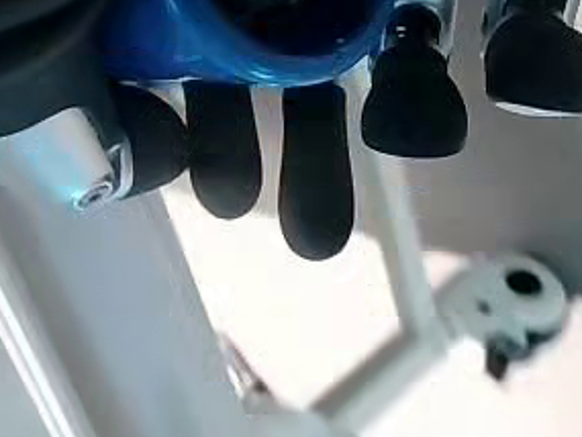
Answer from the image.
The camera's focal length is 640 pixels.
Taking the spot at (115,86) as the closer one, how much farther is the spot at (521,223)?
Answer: Roughly 523 mm farther from the camera.
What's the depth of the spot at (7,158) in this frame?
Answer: 90 mm, roughly.
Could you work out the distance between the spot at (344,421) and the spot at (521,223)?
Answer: Just about 258 mm.
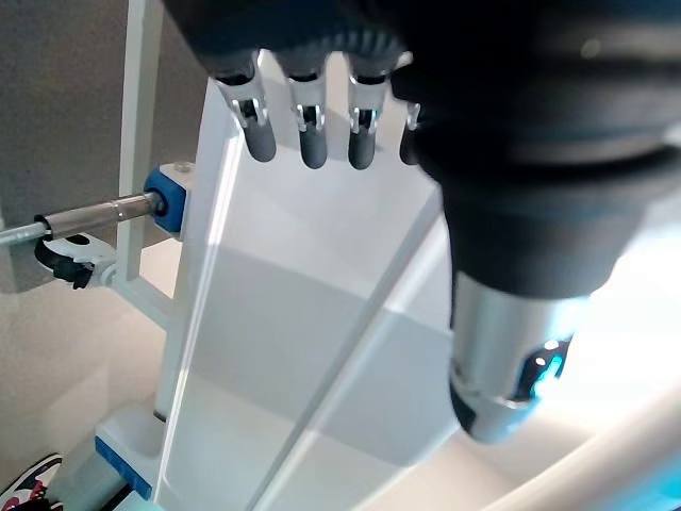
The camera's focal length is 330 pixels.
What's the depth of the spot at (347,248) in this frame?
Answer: 181 mm, roughly.
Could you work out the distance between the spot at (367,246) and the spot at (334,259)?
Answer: Just about 22 mm.
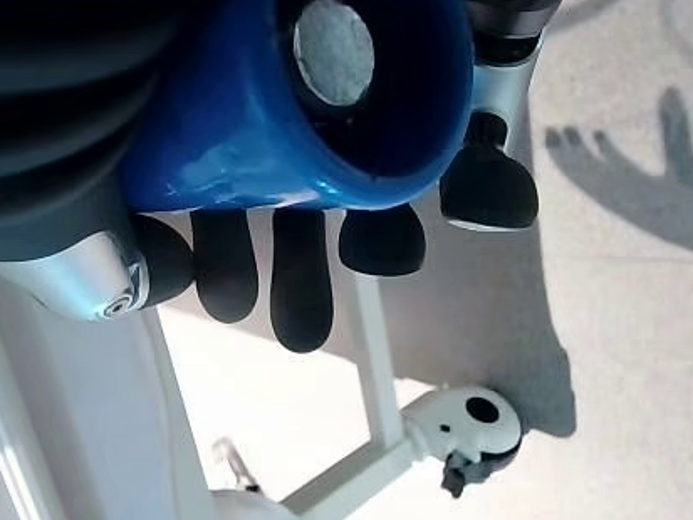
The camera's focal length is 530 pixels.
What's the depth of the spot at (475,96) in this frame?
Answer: 122 mm, roughly.
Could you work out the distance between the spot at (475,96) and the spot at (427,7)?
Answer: Just about 61 mm.
